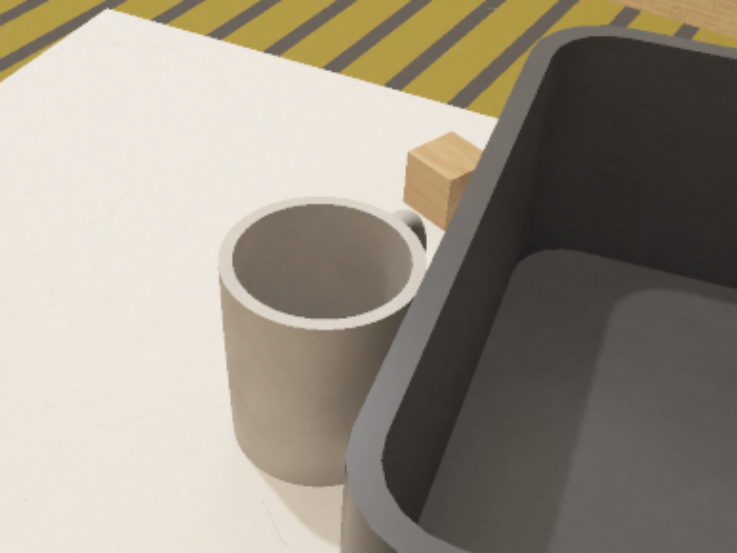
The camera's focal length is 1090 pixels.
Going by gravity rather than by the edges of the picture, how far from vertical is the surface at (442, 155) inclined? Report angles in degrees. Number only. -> 90
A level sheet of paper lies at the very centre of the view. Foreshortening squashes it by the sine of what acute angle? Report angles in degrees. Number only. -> 40
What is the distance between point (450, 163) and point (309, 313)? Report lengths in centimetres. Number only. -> 13
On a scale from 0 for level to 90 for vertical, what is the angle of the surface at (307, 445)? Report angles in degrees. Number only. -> 88
